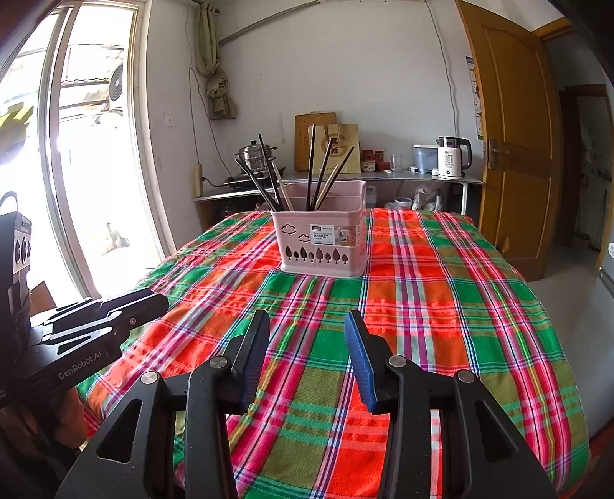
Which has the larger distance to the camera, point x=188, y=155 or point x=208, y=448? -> point x=188, y=155
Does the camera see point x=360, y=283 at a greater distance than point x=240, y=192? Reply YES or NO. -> NO
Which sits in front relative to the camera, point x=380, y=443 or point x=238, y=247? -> point x=380, y=443
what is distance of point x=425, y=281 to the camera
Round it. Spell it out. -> thirty-three centimetres
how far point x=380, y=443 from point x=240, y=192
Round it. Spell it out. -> one hundred forty-six centimetres
